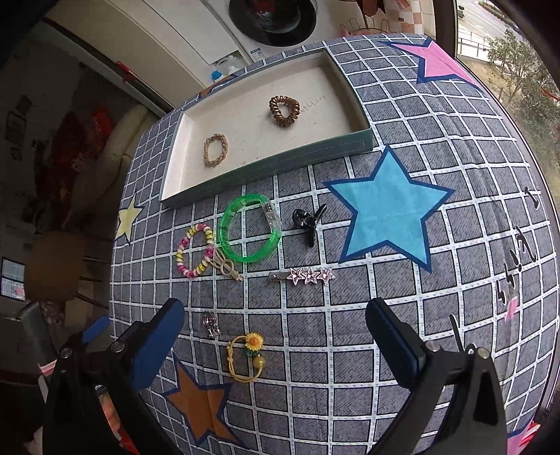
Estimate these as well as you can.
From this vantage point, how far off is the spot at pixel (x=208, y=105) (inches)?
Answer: Looks like 13.4 inches.
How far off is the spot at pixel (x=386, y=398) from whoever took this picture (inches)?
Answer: Roughly 5.5 inches.
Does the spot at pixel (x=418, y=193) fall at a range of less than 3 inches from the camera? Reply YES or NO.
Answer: NO
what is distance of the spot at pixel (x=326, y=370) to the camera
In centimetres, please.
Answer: About 17.1 centimetres from the camera.
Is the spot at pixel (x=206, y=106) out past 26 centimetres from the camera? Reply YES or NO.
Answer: YES
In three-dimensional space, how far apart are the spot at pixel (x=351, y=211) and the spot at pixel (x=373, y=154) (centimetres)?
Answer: The distance is about 7.2 centimetres.
